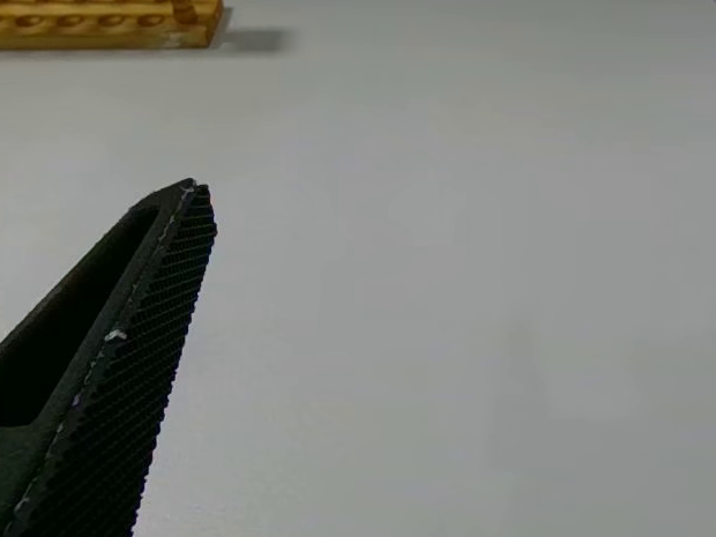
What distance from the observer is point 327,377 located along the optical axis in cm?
32.5

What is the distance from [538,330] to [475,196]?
0.353 ft

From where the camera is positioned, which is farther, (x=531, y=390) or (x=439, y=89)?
(x=439, y=89)

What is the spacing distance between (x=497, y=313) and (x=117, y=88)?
315mm

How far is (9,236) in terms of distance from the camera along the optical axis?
0.39m

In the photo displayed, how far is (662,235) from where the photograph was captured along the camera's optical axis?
1.339 ft

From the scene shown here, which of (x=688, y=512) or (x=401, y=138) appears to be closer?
(x=688, y=512)

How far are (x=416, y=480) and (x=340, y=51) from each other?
372 millimetres

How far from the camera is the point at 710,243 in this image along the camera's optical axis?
403 millimetres

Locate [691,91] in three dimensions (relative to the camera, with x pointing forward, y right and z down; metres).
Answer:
(0.519, 0.242, -0.128)

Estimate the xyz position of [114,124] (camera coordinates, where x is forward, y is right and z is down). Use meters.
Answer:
(0.484, -0.151, -0.091)

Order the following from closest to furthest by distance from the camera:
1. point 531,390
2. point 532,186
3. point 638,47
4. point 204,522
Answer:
point 204,522 → point 531,390 → point 532,186 → point 638,47

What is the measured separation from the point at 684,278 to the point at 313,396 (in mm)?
207

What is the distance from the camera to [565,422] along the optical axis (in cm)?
31.3

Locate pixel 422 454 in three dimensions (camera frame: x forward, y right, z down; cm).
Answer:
(29.6, 2.6, 7.2)

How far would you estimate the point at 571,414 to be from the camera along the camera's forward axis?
31.6 cm

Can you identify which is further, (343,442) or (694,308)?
(694,308)

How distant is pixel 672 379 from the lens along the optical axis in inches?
13.11

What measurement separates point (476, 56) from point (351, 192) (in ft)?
0.63

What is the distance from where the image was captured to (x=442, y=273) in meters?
0.38

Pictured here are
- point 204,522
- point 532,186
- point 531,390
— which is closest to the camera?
point 204,522

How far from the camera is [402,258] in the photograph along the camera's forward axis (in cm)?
39.0

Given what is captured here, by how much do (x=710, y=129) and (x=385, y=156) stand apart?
0.22 metres
